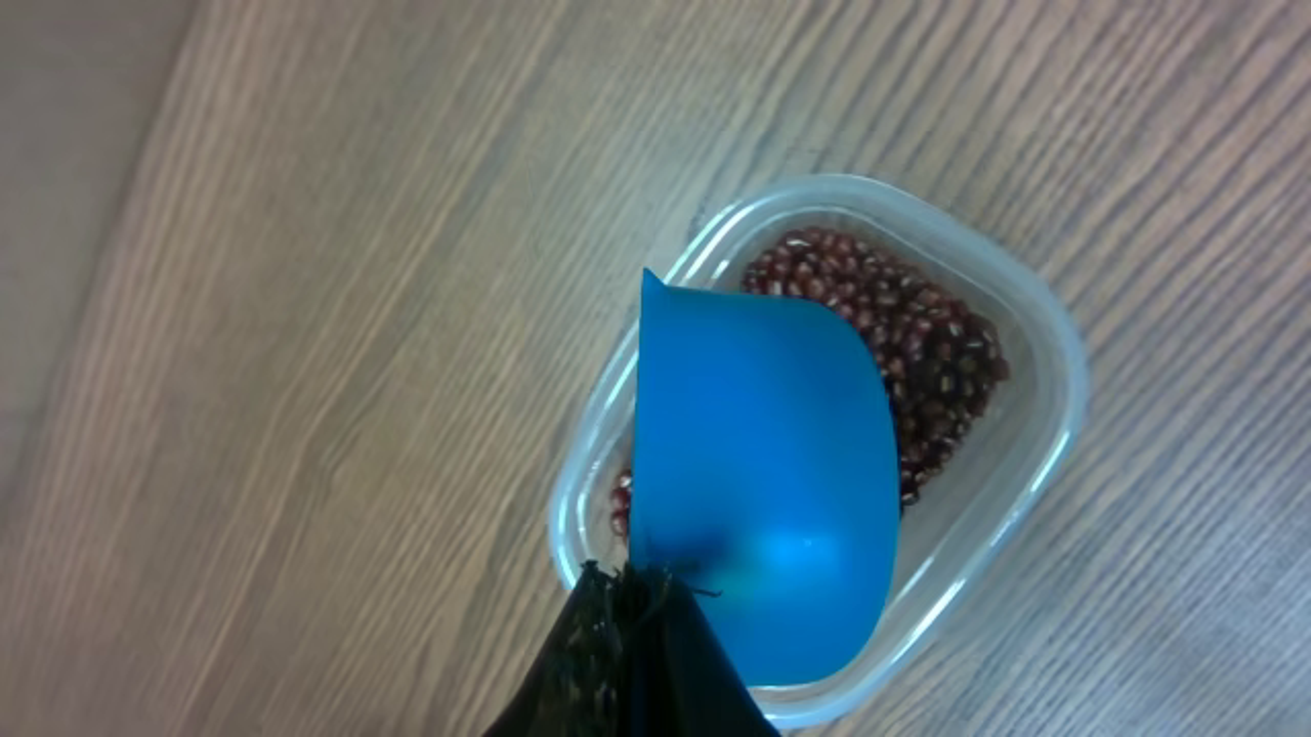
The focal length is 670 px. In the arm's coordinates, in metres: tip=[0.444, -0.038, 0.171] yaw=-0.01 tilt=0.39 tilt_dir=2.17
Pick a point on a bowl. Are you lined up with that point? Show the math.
Bowl: at (971, 510)
Spot straight below the gripper: (752, 404)
Gap right in the image ≈ 0.069 m
Gap up in the image ≈ -0.018 m
Image right, in the arm's axes = (cos(yaw), sin(yaw)) = (cos(-0.01), sin(-0.01)) = (1.000, -0.010)
Image up, in the arm's axes = (-sin(yaw), cos(yaw)) = (0.010, 1.000)
Move = gap right × image right + gap up × image up = 0.069 × (1.000, -0.010) + (-0.018) × (0.010, 1.000) = (0.069, -0.019) m
New position = tip + move = (0.444, -0.038) + (0.069, -0.019) = (0.513, -0.057) m
Length of the move = √(0.069² + (-0.019)²) = 0.072 m
Lined up (within 0.02 m)? 0.072 ≥ 0.02, so no
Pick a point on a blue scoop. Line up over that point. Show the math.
Blue scoop: at (767, 510)
Spot straight below the gripper: (752, 404)
Gap right in the image ≈ 0.016 m
Gap up in the image ≈ 0.011 m (measured in the arm's xy plane; from this camera angle, the point appears below the landing spot)
Image right, in the arm's axes = (cos(yaw), sin(yaw)) = (cos(-0.01), sin(-0.01)) = (1.000, -0.010)
Image up, in the arm's axes = (-sin(yaw), cos(yaw)) = (0.010, 1.000)
Move = gap right × image right + gap up × image up = 0.016 × (1.000, -0.010) + 0.011 × (0.010, 1.000) = (0.016, 0.011) m
New position = tip + move = (0.444, -0.038) + (0.016, 0.011) = (0.460, -0.027) m
Length of the move = √(0.016² + 0.011²) = 0.019 m
Lined up to begin with (within 0.02 m)? 0.019 < 0.02, so yes
